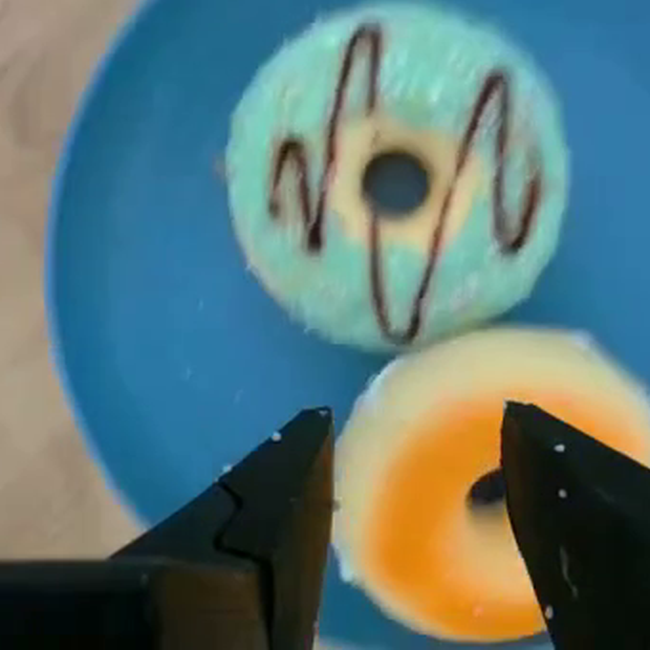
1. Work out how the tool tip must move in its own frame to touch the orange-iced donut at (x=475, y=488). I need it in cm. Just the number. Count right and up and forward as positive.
(1.9, -3.6, 3.1)
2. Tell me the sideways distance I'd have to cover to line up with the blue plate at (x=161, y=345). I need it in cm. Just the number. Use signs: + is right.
-6.9
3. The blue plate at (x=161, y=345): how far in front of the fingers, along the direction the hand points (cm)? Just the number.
7.7
